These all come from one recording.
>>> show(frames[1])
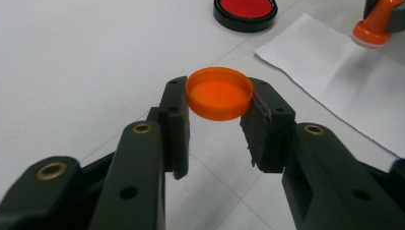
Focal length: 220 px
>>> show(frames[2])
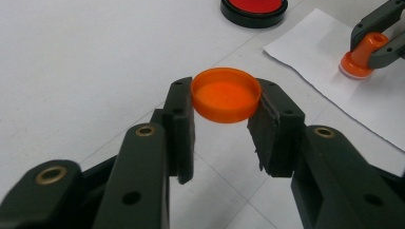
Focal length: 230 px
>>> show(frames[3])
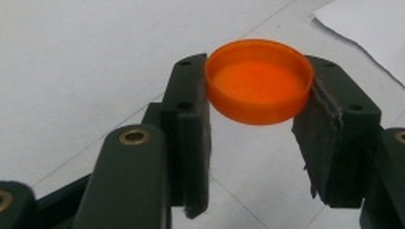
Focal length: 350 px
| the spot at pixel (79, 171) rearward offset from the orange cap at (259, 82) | 0.074 meters. |
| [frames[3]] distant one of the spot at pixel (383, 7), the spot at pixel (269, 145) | The spot at pixel (383, 7). |
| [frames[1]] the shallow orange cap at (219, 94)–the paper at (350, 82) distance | 0.159 meters. |
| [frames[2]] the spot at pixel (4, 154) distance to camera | 0.150 meters. |
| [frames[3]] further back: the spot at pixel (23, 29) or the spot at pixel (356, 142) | The spot at pixel (23, 29). |
